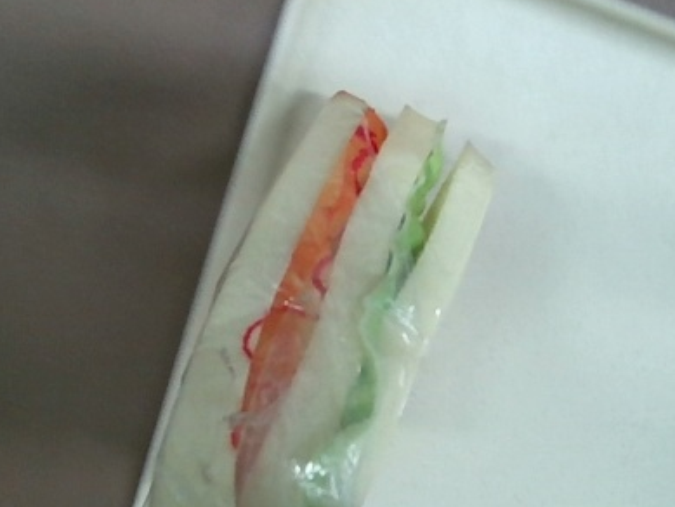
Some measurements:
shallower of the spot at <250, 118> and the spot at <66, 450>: the spot at <250, 118>
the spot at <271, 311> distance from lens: 5.2in
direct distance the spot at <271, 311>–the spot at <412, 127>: 2.4in
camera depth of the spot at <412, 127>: 6.4in
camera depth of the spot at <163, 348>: 9.8in
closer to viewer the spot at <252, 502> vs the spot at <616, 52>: the spot at <252, 502>
